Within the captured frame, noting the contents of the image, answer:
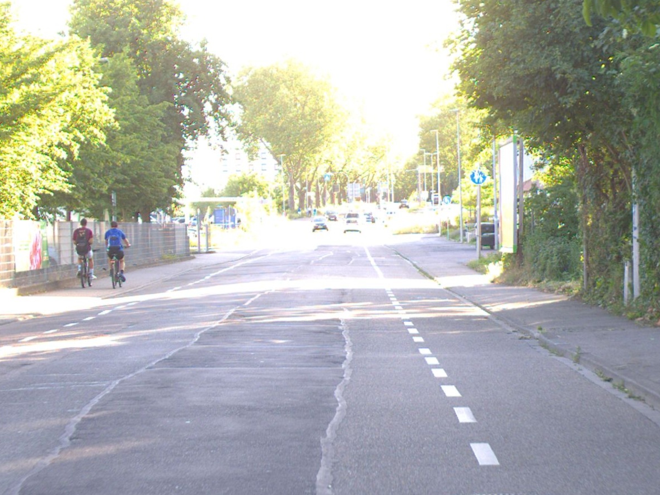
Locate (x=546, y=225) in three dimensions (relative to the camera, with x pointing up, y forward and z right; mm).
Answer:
(523, 45757, 5189)

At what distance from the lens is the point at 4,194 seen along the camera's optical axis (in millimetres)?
45041

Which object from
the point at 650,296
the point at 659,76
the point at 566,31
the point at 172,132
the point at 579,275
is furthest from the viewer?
the point at 172,132

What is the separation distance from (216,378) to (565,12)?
11.2m

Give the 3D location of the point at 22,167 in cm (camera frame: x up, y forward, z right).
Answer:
(161, 3895, -622)

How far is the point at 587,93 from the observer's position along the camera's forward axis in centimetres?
2709

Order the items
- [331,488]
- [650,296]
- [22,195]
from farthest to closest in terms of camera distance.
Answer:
[22,195]
[650,296]
[331,488]

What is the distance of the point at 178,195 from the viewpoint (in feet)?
248

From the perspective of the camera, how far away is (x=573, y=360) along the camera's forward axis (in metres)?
19.7

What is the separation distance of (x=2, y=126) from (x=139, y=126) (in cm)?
2934

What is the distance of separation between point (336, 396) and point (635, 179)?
18.3 m

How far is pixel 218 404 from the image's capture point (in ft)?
48.2

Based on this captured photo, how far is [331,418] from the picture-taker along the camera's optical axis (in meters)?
13.8

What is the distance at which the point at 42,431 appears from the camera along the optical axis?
13385 mm

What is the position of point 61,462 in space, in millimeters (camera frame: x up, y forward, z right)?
(-1286, 11606, -1616)

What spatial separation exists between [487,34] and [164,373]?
43.5ft

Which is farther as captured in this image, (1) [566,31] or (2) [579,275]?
(2) [579,275]

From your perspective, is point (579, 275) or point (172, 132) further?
point (172, 132)

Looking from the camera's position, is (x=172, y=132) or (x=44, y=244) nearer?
(x=44, y=244)

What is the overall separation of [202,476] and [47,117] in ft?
95.4

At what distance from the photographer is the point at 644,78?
24.1m

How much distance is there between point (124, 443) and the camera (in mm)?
12456

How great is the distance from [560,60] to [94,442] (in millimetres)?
14624
